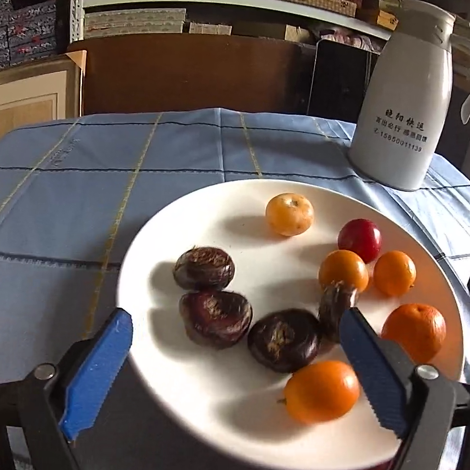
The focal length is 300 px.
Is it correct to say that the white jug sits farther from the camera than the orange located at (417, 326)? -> yes
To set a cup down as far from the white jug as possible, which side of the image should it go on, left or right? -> left
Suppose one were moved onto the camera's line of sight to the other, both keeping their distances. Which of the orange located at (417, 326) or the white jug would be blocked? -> the white jug
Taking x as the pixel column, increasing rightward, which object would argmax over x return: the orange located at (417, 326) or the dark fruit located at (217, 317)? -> the orange
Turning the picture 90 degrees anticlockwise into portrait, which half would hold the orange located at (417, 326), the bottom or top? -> top
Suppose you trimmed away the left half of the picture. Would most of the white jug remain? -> yes
